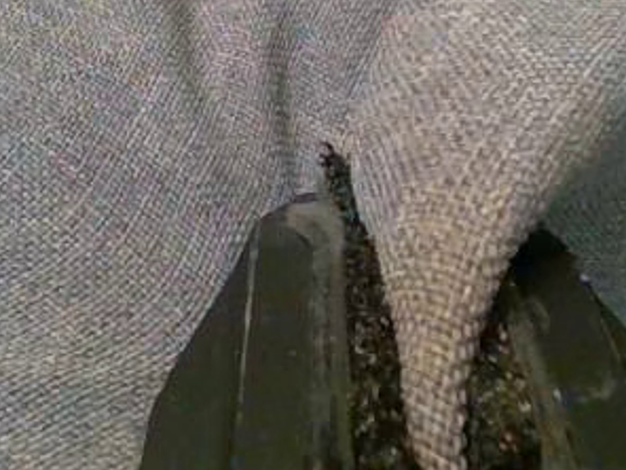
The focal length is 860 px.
Prompt: I'm wondering how far point <396, 396> is from the grey cloth @ <436, 280>. Give it in cm. Leave out the unit.
Response: 1.0

Prompt: Give the depth of point <472, 123> relative to the camera. Give it in cm. Leave out the unit.
Response: 8.0

Prompt: Say how far point <223, 462> is from point <489, 435>. Give it in cm. Leave out the unit.
Response: 2.0

